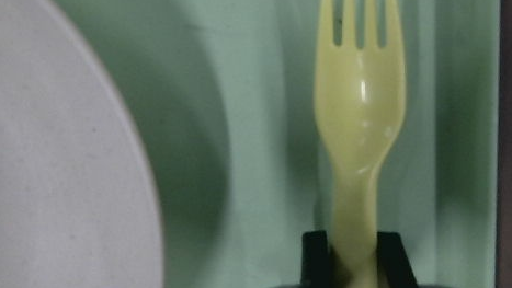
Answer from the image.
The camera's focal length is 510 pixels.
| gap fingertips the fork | 0.063 m |
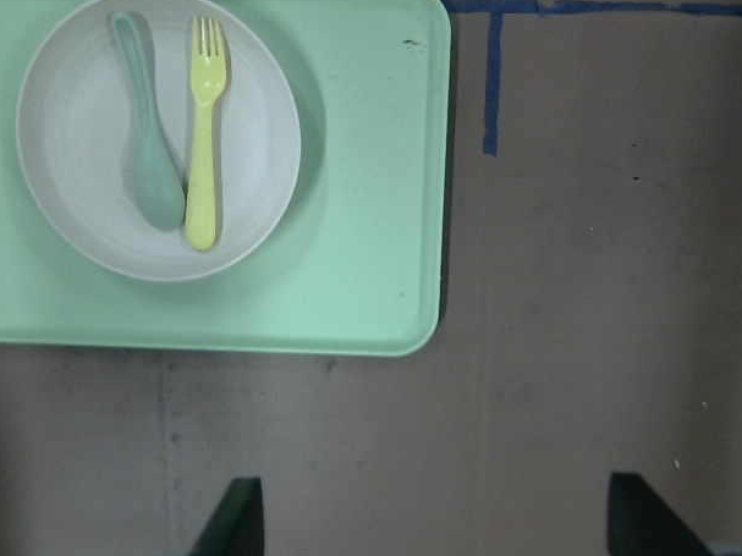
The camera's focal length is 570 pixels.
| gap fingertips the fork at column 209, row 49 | 0.347 m |
